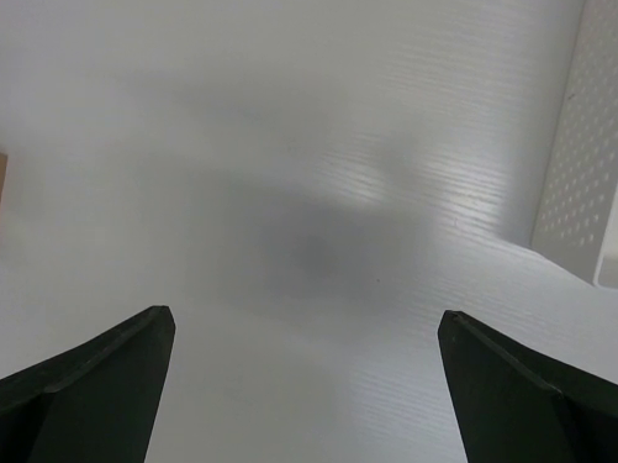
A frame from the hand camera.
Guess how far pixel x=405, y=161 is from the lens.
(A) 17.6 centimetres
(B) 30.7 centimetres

(B) 30.7 centimetres

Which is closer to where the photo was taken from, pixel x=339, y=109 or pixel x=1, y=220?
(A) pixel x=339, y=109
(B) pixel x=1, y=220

(A) pixel x=339, y=109

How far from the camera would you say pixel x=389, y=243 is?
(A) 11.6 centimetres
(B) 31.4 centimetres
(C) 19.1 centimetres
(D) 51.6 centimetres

(B) 31.4 centimetres

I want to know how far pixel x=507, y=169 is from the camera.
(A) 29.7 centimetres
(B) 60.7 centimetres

(A) 29.7 centimetres

